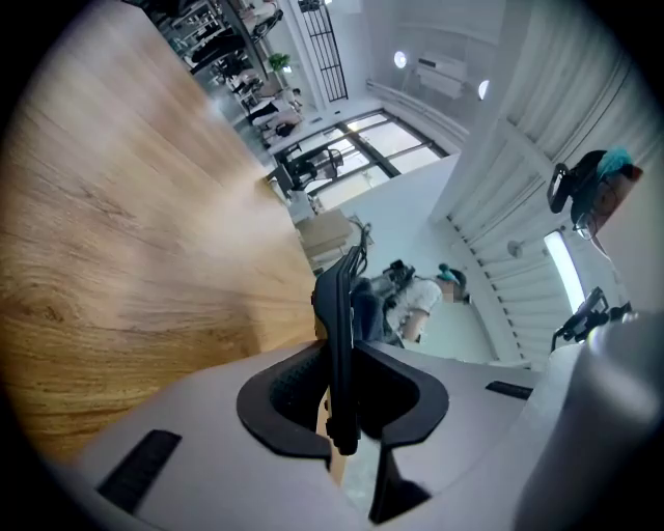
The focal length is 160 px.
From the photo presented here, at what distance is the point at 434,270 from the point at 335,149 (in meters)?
2.341

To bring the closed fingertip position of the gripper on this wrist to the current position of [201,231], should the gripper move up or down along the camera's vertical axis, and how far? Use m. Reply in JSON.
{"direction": "up", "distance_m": 0.094}

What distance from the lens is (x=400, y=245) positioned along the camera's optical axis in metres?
2.549

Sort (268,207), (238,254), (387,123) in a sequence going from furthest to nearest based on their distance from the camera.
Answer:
(387,123) > (268,207) > (238,254)

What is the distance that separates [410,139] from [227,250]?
5321mm

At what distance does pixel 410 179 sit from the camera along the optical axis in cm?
282.8

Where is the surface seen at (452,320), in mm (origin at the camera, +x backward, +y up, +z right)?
(-2203, -975, 1972)

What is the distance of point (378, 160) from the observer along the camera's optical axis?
3.439m

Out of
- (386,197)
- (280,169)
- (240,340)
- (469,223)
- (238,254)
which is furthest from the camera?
(386,197)

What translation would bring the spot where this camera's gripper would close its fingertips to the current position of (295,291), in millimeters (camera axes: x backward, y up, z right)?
(-266, -17, -108)

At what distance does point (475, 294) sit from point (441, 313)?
2.271 feet

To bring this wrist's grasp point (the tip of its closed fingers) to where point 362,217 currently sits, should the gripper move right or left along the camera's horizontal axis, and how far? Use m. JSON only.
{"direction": "right", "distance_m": 0.487}

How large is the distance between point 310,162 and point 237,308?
2.158 meters

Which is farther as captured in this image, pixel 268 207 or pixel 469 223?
pixel 469 223

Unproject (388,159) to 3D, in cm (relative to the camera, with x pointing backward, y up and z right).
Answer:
(-341.6, 262.3, 132.3)

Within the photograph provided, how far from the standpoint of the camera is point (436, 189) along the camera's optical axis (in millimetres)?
2669

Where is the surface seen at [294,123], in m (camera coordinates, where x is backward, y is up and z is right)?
(-3.556, 4.019, -1.198)

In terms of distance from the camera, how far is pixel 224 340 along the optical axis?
5.15 inches

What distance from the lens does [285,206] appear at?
2.412 ft

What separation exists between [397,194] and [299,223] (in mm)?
1959

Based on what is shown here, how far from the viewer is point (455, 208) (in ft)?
6.940

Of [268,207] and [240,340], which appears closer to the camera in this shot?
[240,340]

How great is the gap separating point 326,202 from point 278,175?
9.758ft

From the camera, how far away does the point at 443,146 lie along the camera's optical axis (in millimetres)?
3132

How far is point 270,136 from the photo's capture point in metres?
3.634

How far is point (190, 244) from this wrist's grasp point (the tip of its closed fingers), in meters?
0.190

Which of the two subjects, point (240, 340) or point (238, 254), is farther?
point (238, 254)
